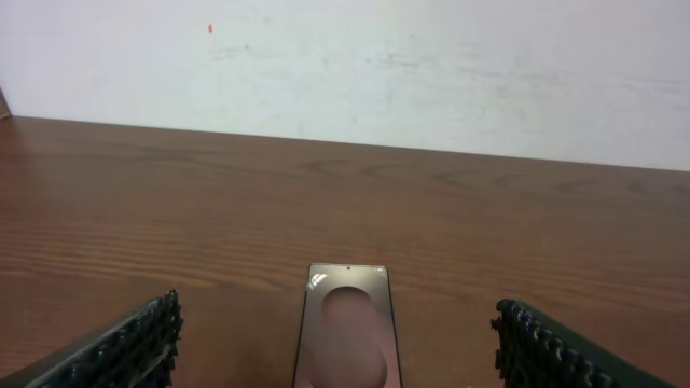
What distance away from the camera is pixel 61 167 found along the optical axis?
1.488ft

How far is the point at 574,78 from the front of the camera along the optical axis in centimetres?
56.6

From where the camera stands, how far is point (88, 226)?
0.361 meters

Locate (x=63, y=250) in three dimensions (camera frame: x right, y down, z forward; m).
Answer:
(-0.270, 0.053, 0.328)

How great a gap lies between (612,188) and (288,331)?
1.851 ft

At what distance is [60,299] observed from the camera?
0.282 metres

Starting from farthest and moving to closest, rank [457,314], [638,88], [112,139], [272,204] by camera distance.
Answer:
[638,88] → [112,139] → [272,204] → [457,314]

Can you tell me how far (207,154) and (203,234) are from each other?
7.75 inches

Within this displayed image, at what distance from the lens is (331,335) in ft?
0.915

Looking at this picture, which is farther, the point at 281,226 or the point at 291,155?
the point at 291,155

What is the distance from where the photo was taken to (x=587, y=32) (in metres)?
0.533

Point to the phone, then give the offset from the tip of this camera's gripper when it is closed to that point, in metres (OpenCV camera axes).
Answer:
(347,330), offset (0.001, 0.076, 0.189)

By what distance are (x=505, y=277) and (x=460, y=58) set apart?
1.165ft

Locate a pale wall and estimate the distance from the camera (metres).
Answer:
(345, 65), 0.548 metres

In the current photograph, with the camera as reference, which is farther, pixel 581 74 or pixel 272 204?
pixel 581 74

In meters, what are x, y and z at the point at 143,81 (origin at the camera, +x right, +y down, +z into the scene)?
(-0.325, -0.181, 0.554)

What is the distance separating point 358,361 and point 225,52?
47.9cm

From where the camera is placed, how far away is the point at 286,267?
338 millimetres

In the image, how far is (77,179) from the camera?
435 mm
